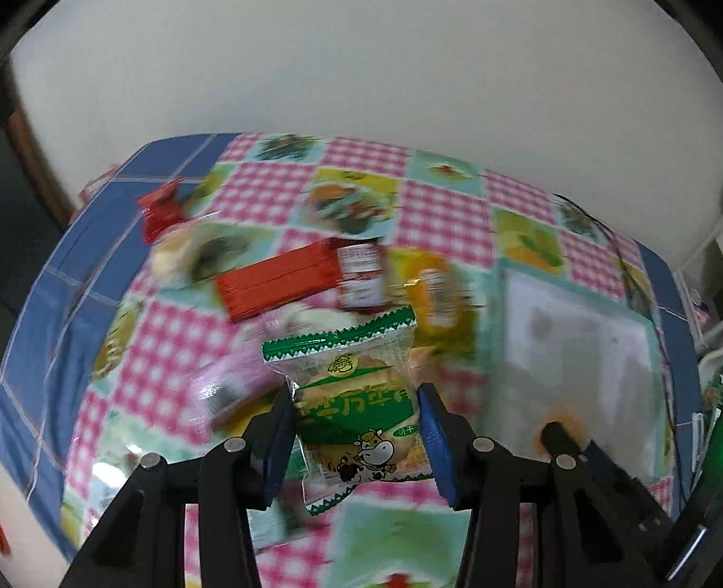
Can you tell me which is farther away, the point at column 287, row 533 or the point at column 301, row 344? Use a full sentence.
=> Of the point at column 287, row 533 and the point at column 301, row 344, the more remote from the camera is the point at column 287, row 533.
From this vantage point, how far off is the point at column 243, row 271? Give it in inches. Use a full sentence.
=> The camera is separated from the point at column 243, row 271 by 10.7 inches.
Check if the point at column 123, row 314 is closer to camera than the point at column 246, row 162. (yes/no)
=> Yes
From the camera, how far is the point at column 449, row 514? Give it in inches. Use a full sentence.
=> By my estimate, the point at column 449, row 514 is 7.0 inches from the camera.
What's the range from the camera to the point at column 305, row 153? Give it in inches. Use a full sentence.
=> From where the picture was taken, the point at column 305, row 153 is about 15.4 inches away.
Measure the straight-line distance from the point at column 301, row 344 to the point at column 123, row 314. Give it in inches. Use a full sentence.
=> From the point at column 301, row 344 to the point at column 123, row 314 it is 11.1 inches.
